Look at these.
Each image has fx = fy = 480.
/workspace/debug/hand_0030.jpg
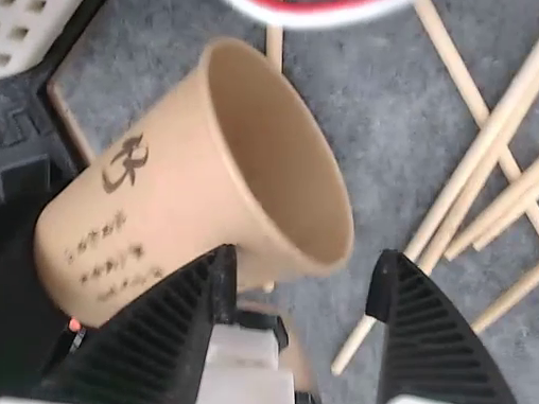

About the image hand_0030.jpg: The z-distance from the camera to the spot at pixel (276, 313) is 23 cm.
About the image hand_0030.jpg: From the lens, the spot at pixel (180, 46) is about 17 cm away.
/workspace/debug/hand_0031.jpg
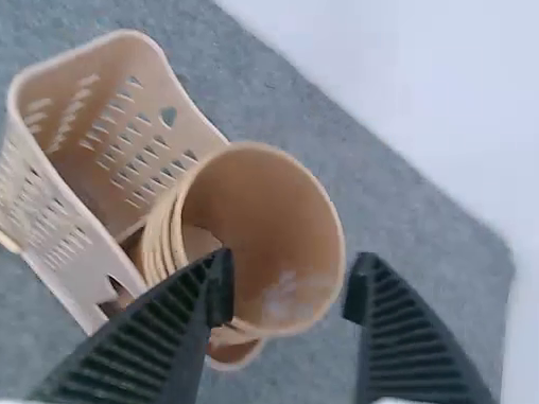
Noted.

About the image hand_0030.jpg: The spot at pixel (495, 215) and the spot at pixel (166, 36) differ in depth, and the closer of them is the spot at pixel (166, 36).
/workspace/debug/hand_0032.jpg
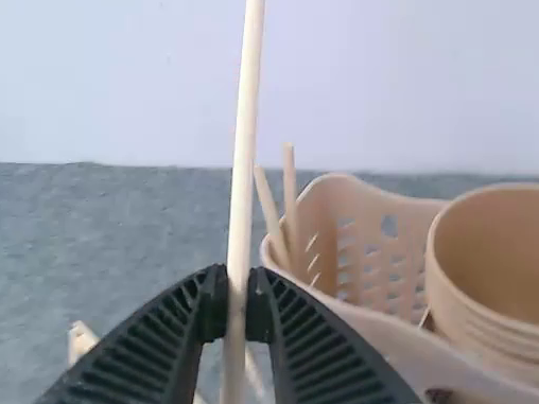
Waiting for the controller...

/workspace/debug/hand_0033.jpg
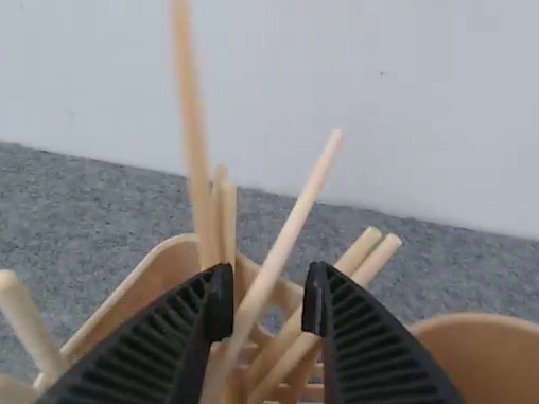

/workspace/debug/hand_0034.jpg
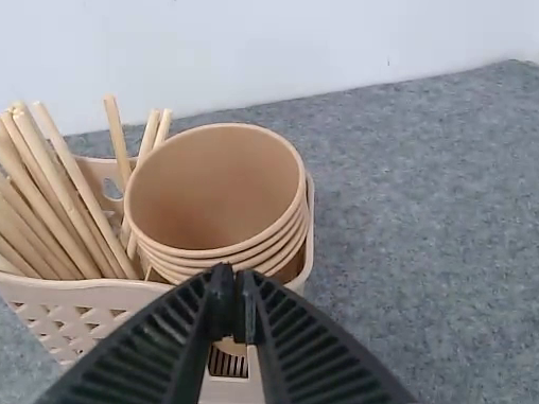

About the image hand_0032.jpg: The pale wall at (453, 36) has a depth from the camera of 42 cm.
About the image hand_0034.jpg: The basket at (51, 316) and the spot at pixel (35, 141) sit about 8 cm from each other.
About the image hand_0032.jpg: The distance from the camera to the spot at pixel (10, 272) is 47 cm.
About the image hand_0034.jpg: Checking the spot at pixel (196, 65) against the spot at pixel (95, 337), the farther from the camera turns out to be the spot at pixel (196, 65).
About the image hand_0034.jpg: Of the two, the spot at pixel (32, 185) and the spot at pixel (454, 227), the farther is the spot at pixel (454, 227).
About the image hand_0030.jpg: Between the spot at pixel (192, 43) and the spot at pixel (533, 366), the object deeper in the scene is the spot at pixel (533, 366).
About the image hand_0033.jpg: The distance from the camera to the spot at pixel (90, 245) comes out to 33 cm.
